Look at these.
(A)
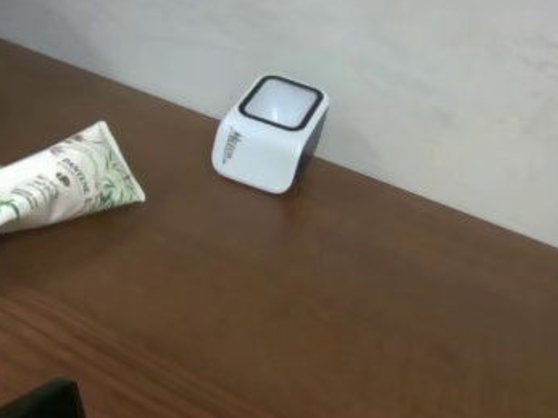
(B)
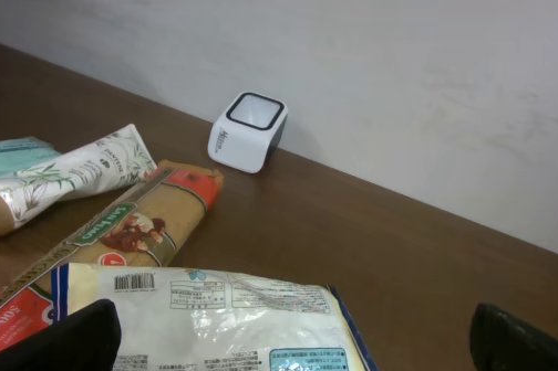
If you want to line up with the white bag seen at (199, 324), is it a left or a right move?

Left.

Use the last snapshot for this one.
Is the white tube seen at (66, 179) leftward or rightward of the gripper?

Left.

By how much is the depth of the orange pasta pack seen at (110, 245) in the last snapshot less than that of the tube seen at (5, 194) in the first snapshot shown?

5.8 centimetres.

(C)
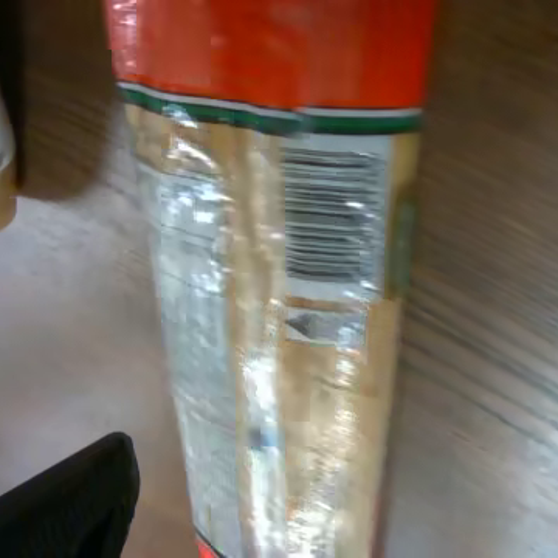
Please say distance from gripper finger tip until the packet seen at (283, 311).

5.7 centimetres.

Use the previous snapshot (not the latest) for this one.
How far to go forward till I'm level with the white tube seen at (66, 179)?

24.7 centimetres.

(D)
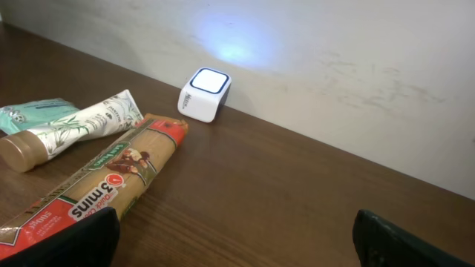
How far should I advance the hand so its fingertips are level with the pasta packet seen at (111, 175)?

17.0 centimetres.

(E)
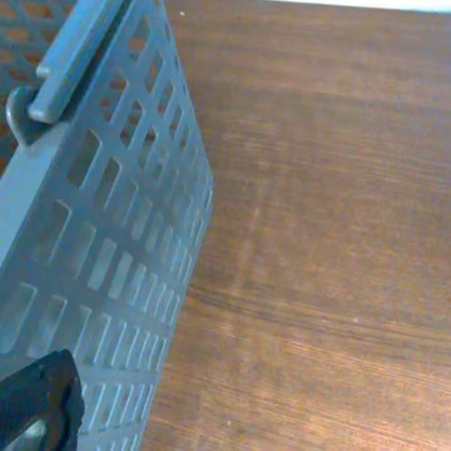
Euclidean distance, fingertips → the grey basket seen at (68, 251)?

13.3 centimetres.

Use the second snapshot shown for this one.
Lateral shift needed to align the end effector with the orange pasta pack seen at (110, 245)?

15.3 centimetres left.

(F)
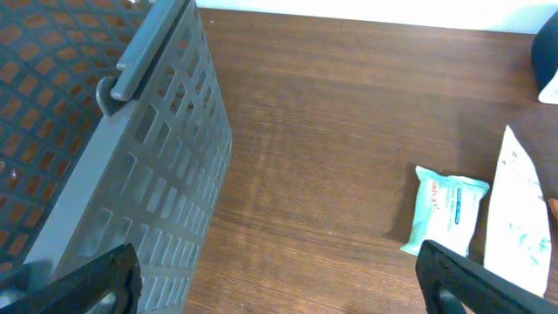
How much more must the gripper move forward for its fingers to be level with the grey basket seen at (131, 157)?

9.1 centimetres.

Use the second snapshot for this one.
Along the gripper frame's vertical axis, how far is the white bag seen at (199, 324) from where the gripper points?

12.1 centimetres down.

